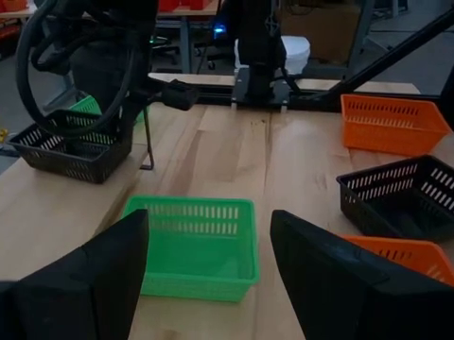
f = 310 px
- How far left or right, up or down, and forward or back must the fingertips move to reach the central green basket at (195, 247)?
Options: left: 0 centimetres; up: 16 centimetres; forward: 23 centimetres | left: 0 centimetres; down: 16 centimetres; forward: 23 centimetres
- left: 0 centimetres; down: 16 centimetres; forward: 23 centimetres
